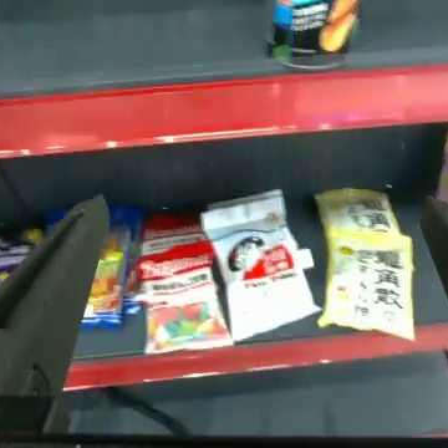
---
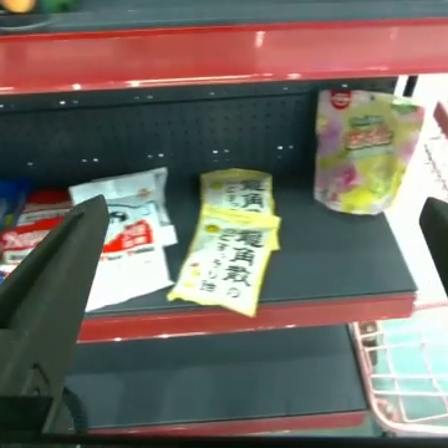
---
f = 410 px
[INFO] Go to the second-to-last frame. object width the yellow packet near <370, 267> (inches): 5
